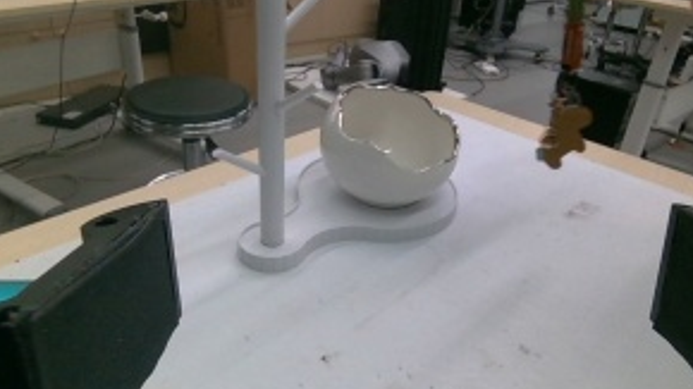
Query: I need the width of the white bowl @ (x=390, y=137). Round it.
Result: Looks like 13 cm.
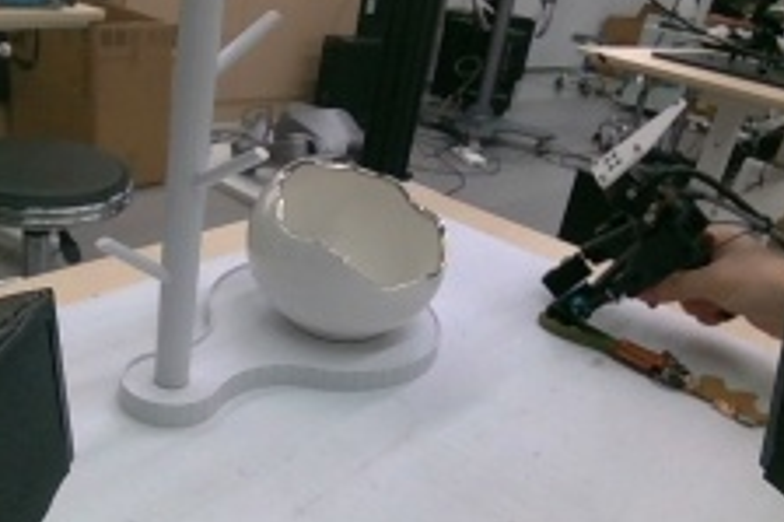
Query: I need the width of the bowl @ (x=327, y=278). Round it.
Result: Looks like 13 cm.
